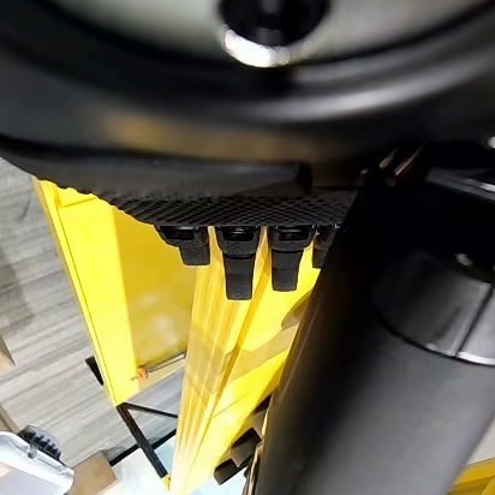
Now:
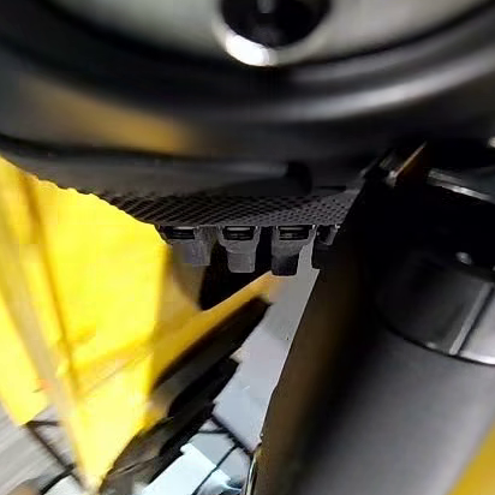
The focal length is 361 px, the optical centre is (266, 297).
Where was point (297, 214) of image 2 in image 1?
on the gripper
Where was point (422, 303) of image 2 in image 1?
on the gripper
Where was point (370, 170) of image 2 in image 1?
on the gripper
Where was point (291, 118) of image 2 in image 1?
on the gripper
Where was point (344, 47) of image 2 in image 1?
on the gripper
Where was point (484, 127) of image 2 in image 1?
on the gripper
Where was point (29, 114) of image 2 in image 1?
on the gripper
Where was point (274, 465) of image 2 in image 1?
on the gripper
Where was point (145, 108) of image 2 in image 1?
on the gripper
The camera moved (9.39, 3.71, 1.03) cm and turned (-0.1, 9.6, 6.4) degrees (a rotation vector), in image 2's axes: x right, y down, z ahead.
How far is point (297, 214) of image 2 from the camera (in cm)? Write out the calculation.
Match in image 1: it moves with the camera, so can't triangulate
Depth by eye ≈ 8.2 cm
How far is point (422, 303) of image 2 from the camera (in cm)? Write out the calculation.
Match in image 1: it moves with the camera, so can't triangulate
Depth by eye ≈ 5.2 cm
